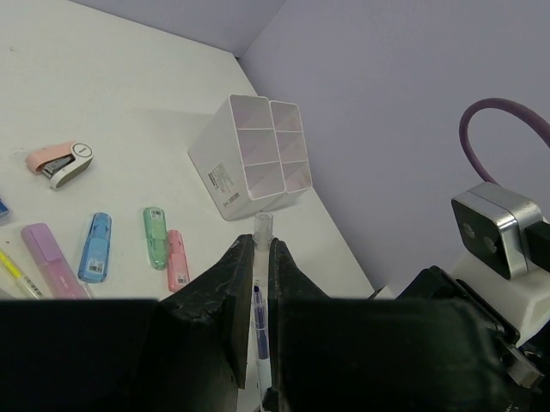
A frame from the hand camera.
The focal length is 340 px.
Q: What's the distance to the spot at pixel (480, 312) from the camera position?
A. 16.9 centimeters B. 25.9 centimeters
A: A.
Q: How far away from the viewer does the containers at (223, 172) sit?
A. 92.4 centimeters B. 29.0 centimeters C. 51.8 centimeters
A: C.
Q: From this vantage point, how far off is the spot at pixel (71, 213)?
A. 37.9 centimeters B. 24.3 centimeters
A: A.
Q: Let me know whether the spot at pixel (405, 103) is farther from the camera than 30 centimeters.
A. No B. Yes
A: B.
